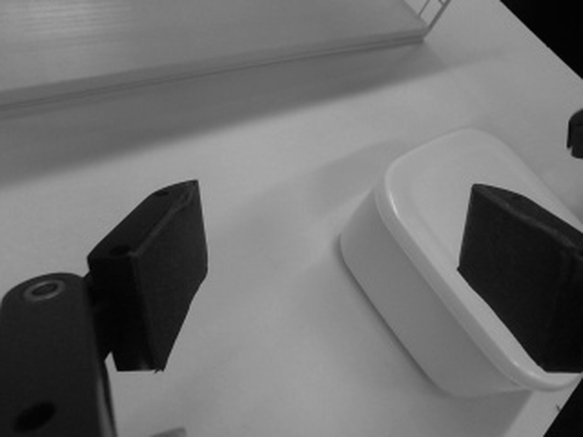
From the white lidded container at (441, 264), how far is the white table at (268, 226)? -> 9.7 centimeters
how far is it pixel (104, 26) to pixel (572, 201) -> 38.8 centimeters
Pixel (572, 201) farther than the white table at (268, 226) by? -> 11.4 centimeters
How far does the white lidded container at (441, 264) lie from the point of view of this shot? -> 16.6 centimeters
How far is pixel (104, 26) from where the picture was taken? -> 24.5 centimeters
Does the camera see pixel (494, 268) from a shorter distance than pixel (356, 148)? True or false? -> True
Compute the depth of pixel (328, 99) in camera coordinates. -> 29.9 centimeters
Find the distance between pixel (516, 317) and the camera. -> 8.7 centimeters
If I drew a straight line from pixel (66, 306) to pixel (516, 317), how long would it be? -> 9.1 centimeters
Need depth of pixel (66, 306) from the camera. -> 6.8 centimeters
